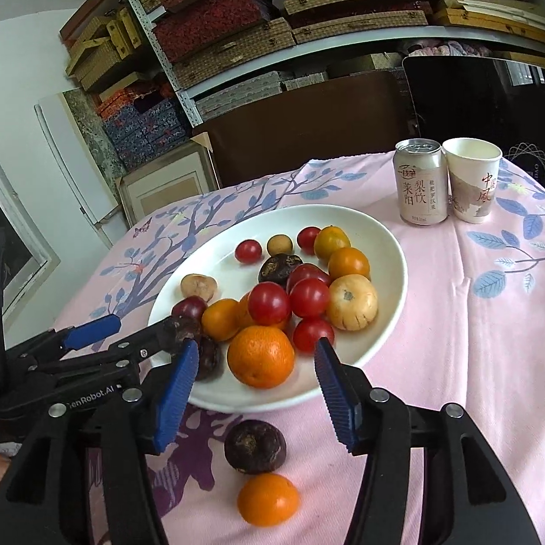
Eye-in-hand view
Query: In a horizontally flipped copy of this photo, which side of the small orange seen at 261,353 would the paper cup be on: right or left?
Result: left
Query: Which way should the camera turn, left or right, for the paper cup to still be visible after whatever is at the centre of the current view has left the frame?
Result: right
Query: Suppose the gripper picks items starting from the bottom of the frame and working up. Which of the paper cup or the small orange seen at 261,353 does it pick second?
Result: the paper cup
Query: Scanning the photo from top to bottom, do you reach the small orange seen at 261,353 before the paper cup?
Result: no
